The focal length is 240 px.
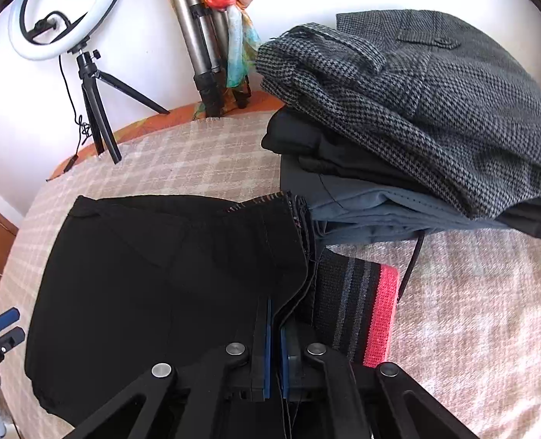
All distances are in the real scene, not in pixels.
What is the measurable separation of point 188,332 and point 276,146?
0.418 ft

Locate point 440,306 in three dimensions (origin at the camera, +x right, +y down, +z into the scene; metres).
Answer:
(0.115, 0.055, 0.121)

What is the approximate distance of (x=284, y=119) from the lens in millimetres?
131

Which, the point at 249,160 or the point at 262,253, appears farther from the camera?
the point at 249,160

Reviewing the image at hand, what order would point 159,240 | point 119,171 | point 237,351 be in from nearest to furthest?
1. point 237,351
2. point 159,240
3. point 119,171

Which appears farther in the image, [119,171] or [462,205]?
[119,171]

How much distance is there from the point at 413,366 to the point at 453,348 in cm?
3.2

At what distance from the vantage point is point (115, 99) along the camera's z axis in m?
0.356

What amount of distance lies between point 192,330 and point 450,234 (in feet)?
0.645

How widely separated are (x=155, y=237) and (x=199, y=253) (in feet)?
0.154

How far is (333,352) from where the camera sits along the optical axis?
0.228 ft

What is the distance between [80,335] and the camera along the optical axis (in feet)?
0.448

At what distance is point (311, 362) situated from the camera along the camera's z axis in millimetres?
67

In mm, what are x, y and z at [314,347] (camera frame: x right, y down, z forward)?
(15, 44, 72)

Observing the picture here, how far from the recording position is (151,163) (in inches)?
10.95

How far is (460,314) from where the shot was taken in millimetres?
113

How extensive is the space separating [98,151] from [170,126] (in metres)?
0.157

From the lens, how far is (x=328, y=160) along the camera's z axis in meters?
0.127

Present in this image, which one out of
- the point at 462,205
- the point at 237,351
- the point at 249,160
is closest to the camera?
the point at 237,351

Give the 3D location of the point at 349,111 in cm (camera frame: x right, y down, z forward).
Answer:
(3.9, -5.5, 10.5)

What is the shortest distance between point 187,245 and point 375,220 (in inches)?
4.63

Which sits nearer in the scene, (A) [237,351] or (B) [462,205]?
(A) [237,351]

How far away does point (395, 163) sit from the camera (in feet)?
0.348
